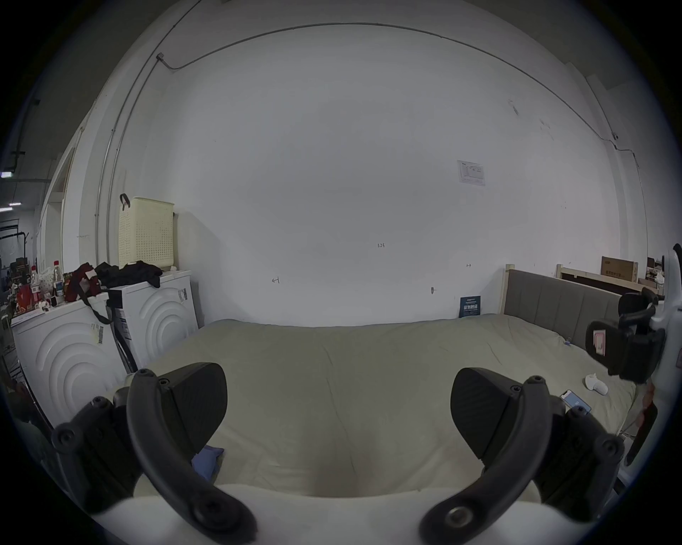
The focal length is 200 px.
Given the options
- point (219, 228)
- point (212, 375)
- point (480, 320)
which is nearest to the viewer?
point (212, 375)

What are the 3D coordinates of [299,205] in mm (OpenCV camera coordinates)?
(-247, -403, 1133)

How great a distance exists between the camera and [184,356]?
0.670 metres

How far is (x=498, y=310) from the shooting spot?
117.5cm

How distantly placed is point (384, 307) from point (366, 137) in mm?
1064

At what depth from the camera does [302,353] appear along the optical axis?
32.28 inches

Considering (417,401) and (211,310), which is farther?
(211,310)

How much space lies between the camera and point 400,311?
1.199 metres

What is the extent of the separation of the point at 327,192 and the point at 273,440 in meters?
1.169

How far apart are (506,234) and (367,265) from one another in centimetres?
107.5

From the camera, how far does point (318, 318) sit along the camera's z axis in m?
1.210

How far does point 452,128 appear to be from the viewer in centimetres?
103.1

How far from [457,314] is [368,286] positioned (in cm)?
65.3

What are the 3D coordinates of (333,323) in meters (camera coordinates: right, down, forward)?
(-0.052, 0.311, 1.211)

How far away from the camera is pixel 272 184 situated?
3.666ft

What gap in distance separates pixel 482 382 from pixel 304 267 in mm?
1154

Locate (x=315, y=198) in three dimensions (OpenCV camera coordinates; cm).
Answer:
(-15.4, -43.8, 112.7)

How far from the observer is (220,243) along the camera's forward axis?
46.08 inches

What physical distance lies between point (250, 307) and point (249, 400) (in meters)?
0.795

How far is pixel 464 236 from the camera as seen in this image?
1136mm

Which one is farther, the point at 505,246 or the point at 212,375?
the point at 505,246

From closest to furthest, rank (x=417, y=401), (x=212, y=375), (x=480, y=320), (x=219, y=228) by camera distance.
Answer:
(x=212, y=375) → (x=417, y=401) → (x=480, y=320) → (x=219, y=228)
